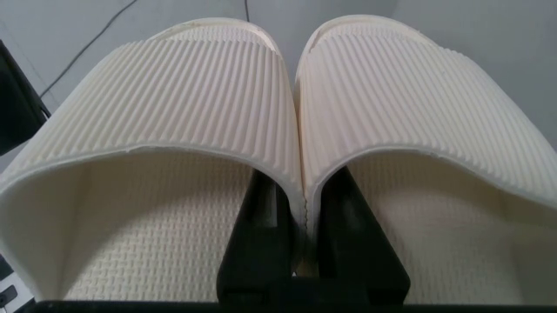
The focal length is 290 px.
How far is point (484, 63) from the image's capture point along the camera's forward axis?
0.361m
